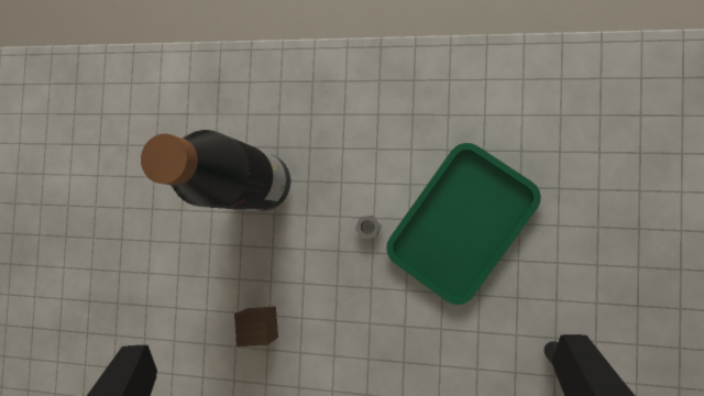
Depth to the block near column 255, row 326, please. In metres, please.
Roughly 0.420 metres.
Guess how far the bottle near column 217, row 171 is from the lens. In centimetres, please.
About 32.0 centimetres from the camera.
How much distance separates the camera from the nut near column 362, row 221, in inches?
The nut near column 362, row 221 sits about 16.8 inches away.
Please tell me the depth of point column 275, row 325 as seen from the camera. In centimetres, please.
44.0 centimetres from the camera.
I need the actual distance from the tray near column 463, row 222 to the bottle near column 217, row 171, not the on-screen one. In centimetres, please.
Close to 21.0 centimetres.
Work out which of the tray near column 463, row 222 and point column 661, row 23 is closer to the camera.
The tray near column 463, row 222 is nearer.
